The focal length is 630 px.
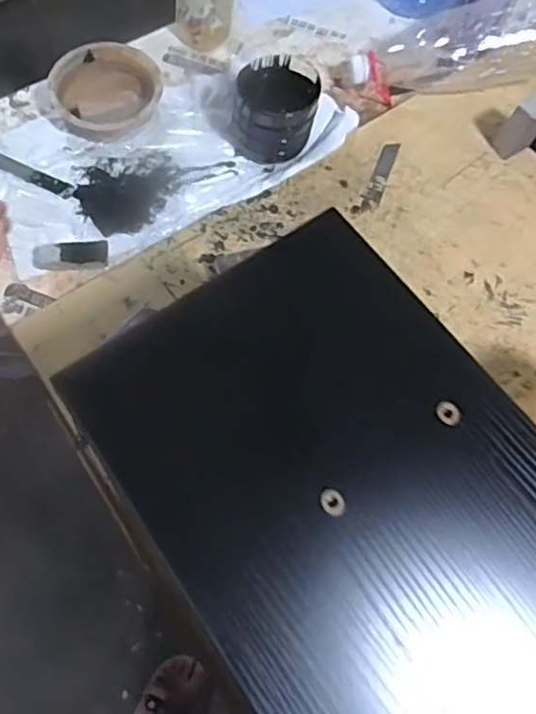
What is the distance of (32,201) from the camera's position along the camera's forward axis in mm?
645

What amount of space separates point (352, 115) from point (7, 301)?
450mm

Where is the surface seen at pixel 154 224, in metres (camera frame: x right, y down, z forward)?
(-0.124, -0.145, 0.657)

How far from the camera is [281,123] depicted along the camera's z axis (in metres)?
0.664

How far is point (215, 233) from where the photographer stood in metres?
0.649

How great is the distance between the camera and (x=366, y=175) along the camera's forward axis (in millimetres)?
715

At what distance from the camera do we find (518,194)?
2.415ft

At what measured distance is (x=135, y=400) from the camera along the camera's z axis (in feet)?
2.081

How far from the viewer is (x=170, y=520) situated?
2.081 ft

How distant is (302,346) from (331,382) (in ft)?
0.143

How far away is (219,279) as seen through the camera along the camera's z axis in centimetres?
62.6

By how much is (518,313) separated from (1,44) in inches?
71.54

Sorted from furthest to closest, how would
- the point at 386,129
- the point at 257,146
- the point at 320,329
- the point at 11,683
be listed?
1. the point at 11,683
2. the point at 386,129
3. the point at 257,146
4. the point at 320,329

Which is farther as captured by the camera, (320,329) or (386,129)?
(386,129)

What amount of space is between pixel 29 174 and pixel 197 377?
11.72 inches

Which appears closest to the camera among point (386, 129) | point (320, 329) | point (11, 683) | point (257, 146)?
point (320, 329)

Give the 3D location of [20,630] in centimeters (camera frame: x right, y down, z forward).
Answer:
(-46.4, 50.5, 116.3)

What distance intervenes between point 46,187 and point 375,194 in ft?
1.208

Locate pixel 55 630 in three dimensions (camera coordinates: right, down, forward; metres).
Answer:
(-0.405, 0.512, 1.189)

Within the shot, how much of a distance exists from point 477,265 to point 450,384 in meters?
0.192

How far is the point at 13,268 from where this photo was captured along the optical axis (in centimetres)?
61.7

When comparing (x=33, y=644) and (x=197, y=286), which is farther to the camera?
(x=33, y=644)

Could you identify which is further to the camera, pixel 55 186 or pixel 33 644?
pixel 33 644
